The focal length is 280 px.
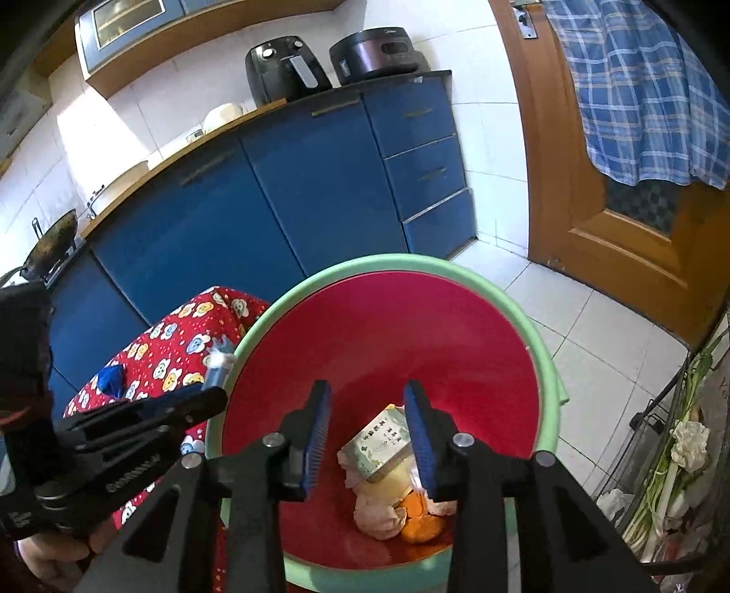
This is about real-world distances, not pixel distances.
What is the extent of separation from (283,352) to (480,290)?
7.09 inches

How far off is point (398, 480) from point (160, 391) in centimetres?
30.7

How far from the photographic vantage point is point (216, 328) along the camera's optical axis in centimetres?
34.2

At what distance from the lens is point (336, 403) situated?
12.11 inches

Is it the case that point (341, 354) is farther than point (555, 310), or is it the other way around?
point (555, 310)

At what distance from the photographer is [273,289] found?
2.573 feet

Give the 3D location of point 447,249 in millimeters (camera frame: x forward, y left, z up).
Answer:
(1123, -344, 282)

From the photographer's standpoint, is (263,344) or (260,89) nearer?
(263,344)

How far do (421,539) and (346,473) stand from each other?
0.404 feet

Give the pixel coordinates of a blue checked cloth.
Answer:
[648, 87]

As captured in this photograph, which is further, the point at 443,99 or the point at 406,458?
the point at 443,99

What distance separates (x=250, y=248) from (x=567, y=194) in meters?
0.985

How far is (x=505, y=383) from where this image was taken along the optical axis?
0.629 ft

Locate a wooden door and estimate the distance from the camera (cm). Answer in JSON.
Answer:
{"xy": [593, 219], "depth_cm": 63.5}

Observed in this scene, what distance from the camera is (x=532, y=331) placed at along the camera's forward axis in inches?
5.97

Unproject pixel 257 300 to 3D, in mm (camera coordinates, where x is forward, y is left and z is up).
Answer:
(513, 209, 31)

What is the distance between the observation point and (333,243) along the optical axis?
0.828 m

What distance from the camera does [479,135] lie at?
2.689 ft

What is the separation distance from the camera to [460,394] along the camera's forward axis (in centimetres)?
27.2

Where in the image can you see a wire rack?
(645,453)
